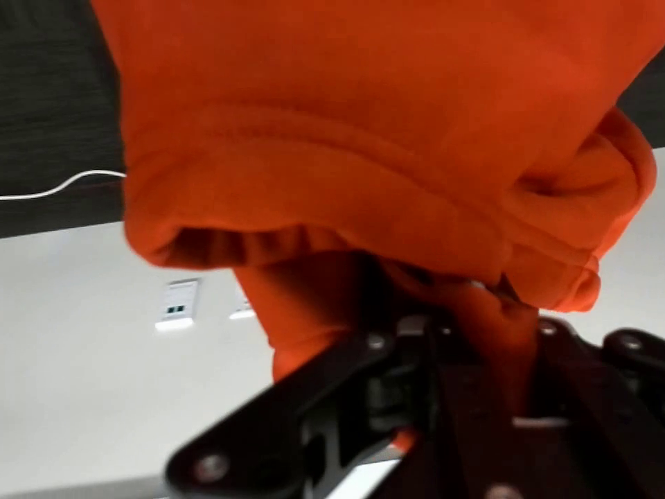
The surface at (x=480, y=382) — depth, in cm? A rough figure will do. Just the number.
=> 10
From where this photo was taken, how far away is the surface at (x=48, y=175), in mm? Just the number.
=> 1416
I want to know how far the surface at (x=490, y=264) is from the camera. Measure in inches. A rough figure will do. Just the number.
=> 6
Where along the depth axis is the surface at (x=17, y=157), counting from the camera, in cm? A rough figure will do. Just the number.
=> 139
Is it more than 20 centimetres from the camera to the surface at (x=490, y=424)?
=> no
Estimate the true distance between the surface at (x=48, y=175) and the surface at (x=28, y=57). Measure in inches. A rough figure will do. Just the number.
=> 12
